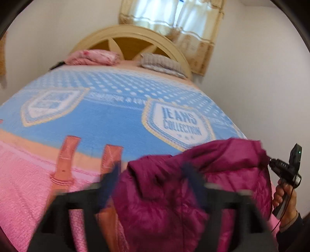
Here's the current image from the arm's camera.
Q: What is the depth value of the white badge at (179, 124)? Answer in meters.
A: From where the picture was taken, the white badge at (179, 124) is about 0.465 m away.
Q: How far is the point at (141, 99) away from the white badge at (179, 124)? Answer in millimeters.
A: The distance from the point at (141, 99) to the white badge at (179, 124) is 218 mm.
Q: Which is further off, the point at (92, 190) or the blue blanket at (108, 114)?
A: Comparing the blue blanket at (108, 114) and the point at (92, 190), the more distant object is the blue blanket at (108, 114).
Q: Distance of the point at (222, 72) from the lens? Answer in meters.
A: The distance between the lens and the point at (222, 72) is 1.540 m.
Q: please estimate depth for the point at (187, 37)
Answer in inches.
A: The distance between the lens and the point at (187, 37) is 47.7 in.
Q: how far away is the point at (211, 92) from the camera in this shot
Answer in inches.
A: From the lens, the point at (211, 92) is about 70.7 in away.
